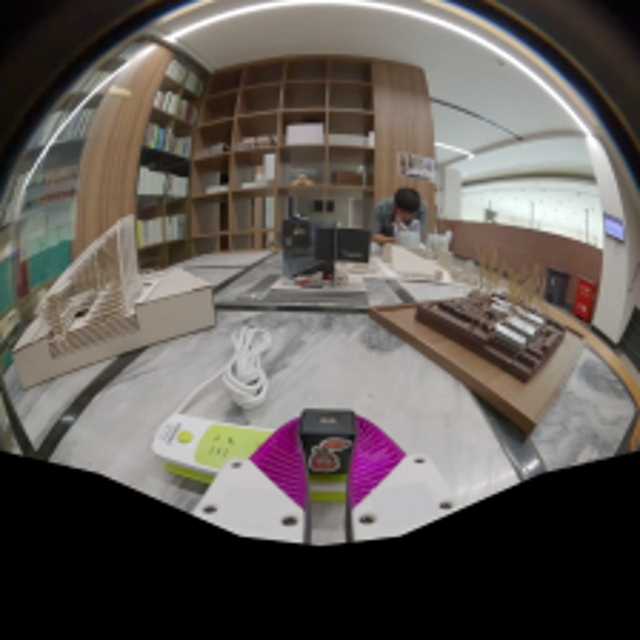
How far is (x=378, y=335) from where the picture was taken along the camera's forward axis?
0.473 m

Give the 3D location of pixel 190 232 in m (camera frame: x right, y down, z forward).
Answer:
(-1.590, -1.053, 2.620)

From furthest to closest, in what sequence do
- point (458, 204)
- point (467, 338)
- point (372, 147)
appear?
point (458, 204), point (372, 147), point (467, 338)

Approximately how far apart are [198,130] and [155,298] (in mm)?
3200

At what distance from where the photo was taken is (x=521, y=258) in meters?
3.793

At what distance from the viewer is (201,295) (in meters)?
0.456

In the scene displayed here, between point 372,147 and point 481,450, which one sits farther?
point 372,147

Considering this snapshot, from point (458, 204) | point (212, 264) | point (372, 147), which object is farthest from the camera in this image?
point (458, 204)

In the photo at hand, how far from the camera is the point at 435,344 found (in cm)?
42.4

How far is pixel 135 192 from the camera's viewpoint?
1.467 m

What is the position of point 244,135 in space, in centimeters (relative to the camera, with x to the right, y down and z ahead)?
(-104.7, -252.2, 261.4)

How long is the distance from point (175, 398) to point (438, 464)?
1.056ft

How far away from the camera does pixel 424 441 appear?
0.229 metres

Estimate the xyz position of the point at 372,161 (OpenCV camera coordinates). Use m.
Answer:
(0.653, -1.968, 2.620)

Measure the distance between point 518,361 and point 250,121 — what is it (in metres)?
3.382

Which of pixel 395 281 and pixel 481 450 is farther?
pixel 395 281

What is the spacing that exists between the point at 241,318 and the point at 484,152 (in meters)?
7.271

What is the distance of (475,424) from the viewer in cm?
24.1

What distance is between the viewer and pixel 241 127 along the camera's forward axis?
235.7 centimetres

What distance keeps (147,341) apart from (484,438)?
0.560 metres

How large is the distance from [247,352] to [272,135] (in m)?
3.562

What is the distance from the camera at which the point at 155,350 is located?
39.1 centimetres

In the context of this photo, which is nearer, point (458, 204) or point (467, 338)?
point (467, 338)
